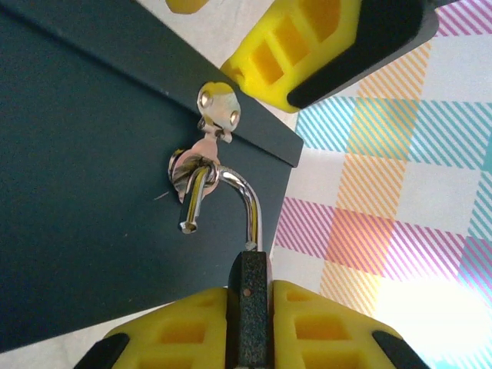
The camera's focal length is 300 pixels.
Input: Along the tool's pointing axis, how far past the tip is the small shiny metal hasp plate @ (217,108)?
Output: 2.1 centimetres ahead.
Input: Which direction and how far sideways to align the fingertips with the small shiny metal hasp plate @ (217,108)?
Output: From here, 0.9 centimetres left.
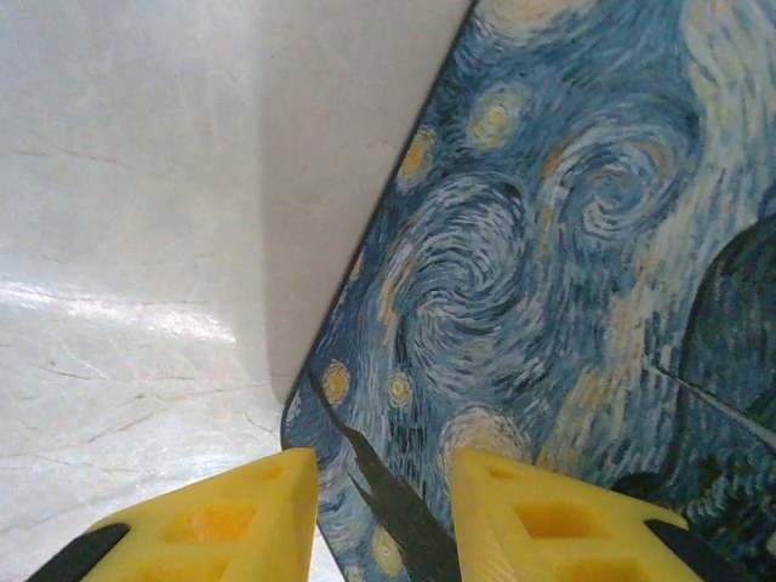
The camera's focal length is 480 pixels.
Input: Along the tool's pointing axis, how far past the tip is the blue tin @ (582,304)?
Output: 0.5 centimetres ahead.
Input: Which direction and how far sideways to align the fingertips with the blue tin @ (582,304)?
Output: From here, 3.4 centimetres right.
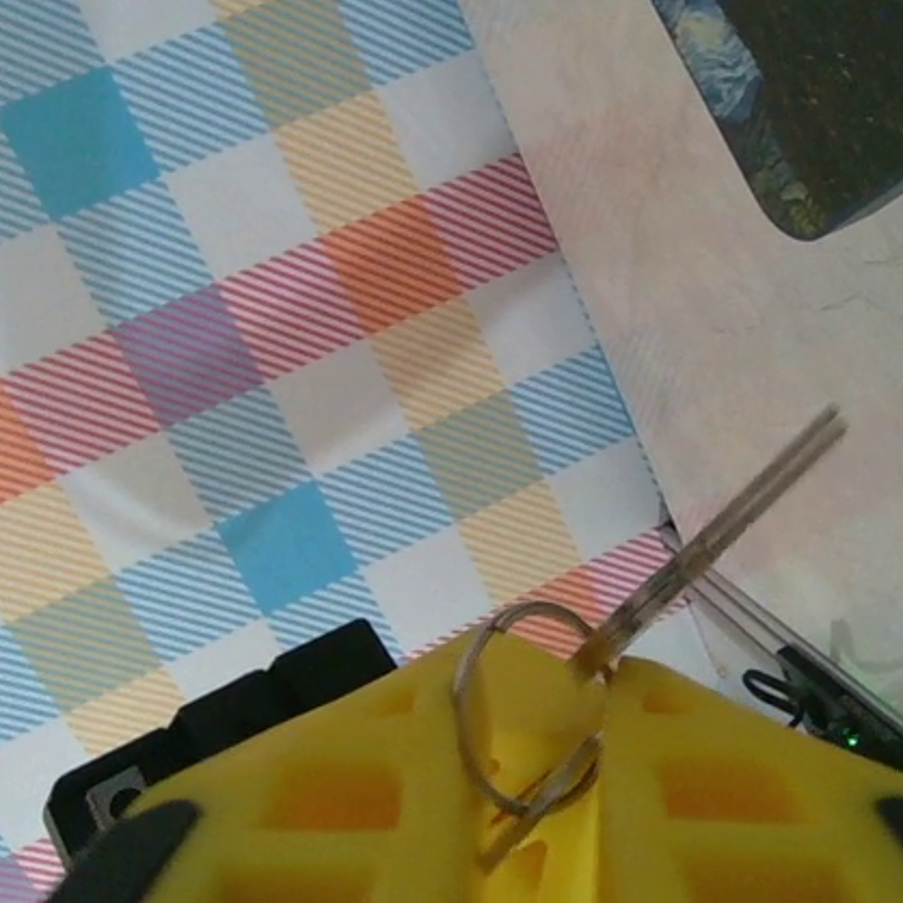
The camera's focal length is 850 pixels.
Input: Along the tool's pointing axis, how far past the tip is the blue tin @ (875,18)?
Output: 6.6 centimetres ahead.
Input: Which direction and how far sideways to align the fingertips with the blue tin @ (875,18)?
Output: From here, 5.0 centimetres right.
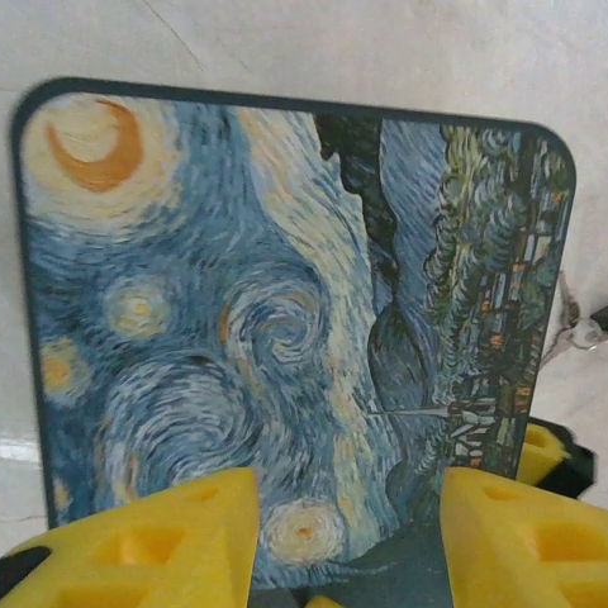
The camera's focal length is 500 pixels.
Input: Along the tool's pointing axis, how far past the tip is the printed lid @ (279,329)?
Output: 3.8 centimetres ahead.
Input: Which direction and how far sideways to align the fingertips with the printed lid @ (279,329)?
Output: From here, 1.7 centimetres left.
